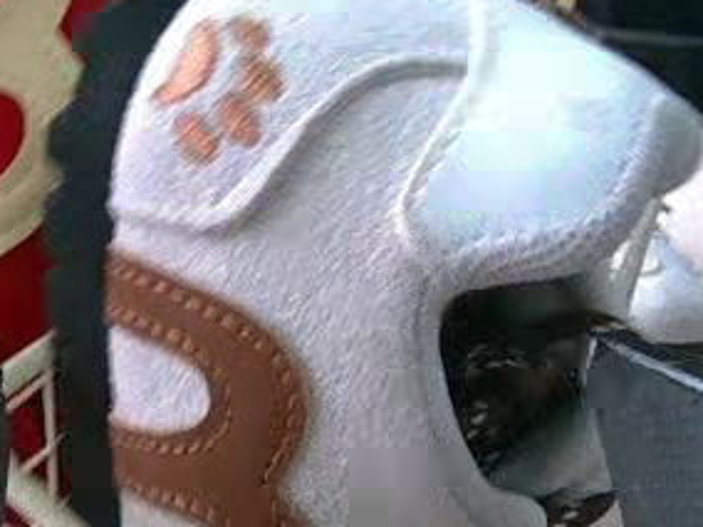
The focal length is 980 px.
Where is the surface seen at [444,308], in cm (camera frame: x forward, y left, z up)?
(11.0, -1.0, -0.5)

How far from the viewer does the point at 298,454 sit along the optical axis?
0.111m

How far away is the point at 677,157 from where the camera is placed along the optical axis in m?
0.112

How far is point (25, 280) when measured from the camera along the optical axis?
0.143 m

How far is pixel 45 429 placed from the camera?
0.426 ft

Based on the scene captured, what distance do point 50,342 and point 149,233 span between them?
0.090 ft

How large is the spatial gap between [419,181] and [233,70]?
2.5 cm

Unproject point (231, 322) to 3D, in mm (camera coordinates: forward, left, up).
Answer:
(111, 13, -7)

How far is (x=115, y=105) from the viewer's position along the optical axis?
12.4 centimetres

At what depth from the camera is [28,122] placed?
0.469 feet

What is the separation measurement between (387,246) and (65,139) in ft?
0.161

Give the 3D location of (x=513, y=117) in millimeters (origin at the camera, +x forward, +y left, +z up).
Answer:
(111, -17, 16)

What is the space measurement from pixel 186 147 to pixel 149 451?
3.7 centimetres

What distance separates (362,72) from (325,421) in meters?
0.039

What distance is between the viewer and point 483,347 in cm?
11.9

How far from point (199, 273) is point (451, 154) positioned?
0.101 feet

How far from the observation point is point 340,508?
11.2 centimetres

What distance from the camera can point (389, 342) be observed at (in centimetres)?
10.6
